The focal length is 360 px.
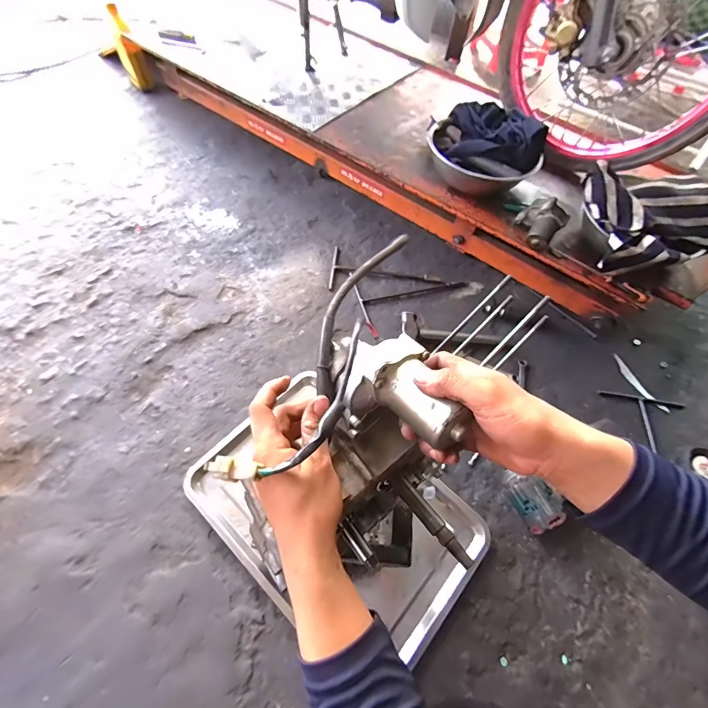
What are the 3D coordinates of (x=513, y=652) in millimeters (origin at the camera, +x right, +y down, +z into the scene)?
(263, 493, 584)

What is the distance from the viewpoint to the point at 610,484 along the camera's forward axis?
266mm

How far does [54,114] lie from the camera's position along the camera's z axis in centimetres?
127.1

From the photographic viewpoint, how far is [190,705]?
1.709 ft

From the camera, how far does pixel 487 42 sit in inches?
63.05

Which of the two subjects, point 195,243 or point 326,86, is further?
point 326,86

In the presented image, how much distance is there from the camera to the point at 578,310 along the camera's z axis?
92.1 cm

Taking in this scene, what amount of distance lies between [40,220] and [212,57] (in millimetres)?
732

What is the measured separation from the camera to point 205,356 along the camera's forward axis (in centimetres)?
81.6

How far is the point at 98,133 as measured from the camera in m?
1.191

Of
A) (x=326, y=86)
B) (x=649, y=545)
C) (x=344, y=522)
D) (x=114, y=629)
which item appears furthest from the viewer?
(x=326, y=86)

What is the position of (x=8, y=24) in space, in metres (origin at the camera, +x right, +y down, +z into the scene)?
(-1.414, -1.347, 1.465)

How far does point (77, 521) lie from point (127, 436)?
0.537 feet

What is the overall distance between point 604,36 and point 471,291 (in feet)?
1.819

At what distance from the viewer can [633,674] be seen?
57.3cm

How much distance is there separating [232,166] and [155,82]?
0.497m

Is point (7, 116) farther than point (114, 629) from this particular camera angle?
Yes

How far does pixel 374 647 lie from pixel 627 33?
110.1 centimetres

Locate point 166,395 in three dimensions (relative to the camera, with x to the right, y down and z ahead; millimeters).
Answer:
(-407, 90, 766)

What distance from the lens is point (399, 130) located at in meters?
1.020

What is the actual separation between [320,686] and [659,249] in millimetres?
867

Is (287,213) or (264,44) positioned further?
(264,44)

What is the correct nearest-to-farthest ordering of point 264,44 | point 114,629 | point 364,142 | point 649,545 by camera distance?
1. point 649,545
2. point 114,629
3. point 364,142
4. point 264,44
